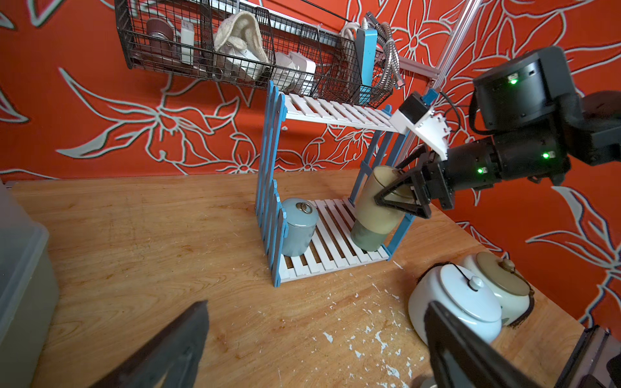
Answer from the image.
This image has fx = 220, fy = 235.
Out of the spot at pixel <568, 103> and the spot at pixel <85, 197>, which is closer in?

spot at pixel <568, 103>

In this image, is the spot at pixel <84, 226> over 20 centimeters away from the camera?

Yes.

Could you estimate how far the spot at pixel <91, 128> is from the camera? I need it in cm. Number only.

46.6

Is the distance from the camera to the spot at pixel <176, 139> smaller than the distance from the camera to the spot at pixel <377, 297>?

No.

distance the spot at pixel <377, 297> and the spot at pixel <176, 139>
I need it in cm. Number only.

59.0

Depth to the spot at pixel <512, 144>, please. I need it in cm. Number only.

24.5

